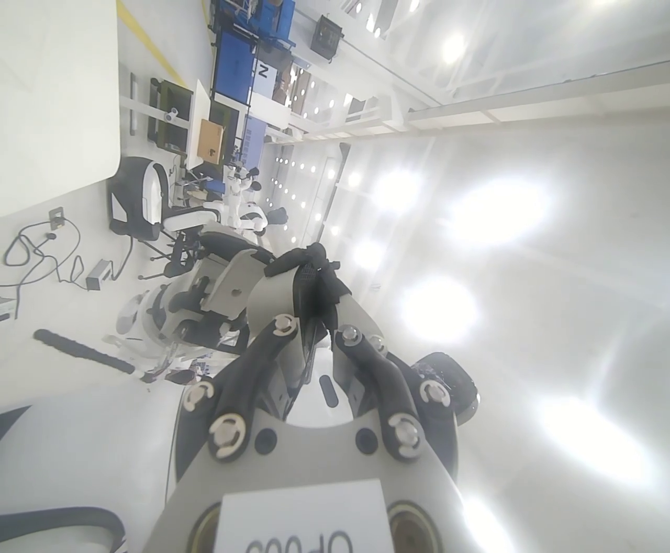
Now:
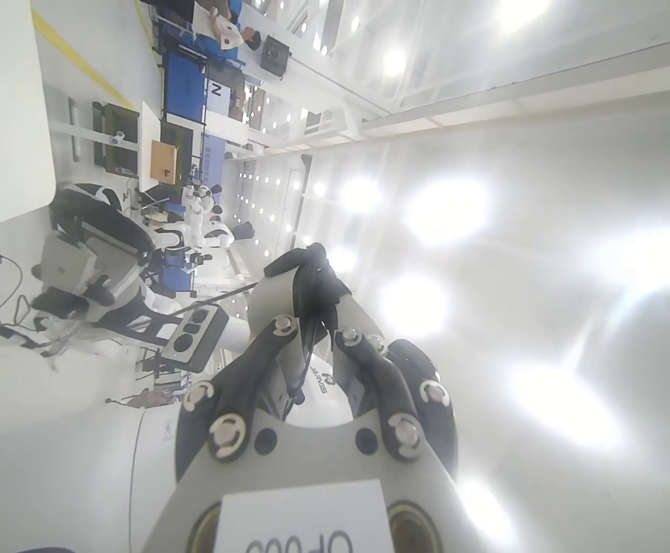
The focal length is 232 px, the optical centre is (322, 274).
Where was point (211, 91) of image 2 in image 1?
[258, 72]
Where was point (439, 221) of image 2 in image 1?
[480, 226]
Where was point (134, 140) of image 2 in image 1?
[186, 118]
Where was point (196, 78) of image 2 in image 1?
[245, 58]
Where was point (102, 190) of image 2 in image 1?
[153, 165]
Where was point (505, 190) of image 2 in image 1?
[562, 198]
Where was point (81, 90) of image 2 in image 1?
[142, 66]
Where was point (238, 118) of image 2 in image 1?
[281, 101]
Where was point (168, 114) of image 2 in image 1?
[216, 93]
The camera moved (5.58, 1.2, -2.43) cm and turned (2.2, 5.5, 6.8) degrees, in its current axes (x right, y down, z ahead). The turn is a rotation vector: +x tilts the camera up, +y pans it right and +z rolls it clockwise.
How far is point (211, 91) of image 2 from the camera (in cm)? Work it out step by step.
In image 1: (258, 72)
Lens distortion: small
With the camera's turn undone = (258, 72) rotated by (-2.2, -5.5, -6.8) degrees = (212, 90)
Shift in x = 212 - 211 = 1 px, too small to triangulate
Depth by eye ≈ 539.9 cm
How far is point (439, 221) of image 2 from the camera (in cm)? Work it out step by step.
In image 1: (480, 226)
Lens distortion: small
With the camera's turn undone = (480, 226) rotated by (-2.2, -5.5, -6.8) degrees = (443, 222)
Shift in x = 443 - 439 = 4 px, too small to triangulate
Depth by eye ≈ 464.8 cm
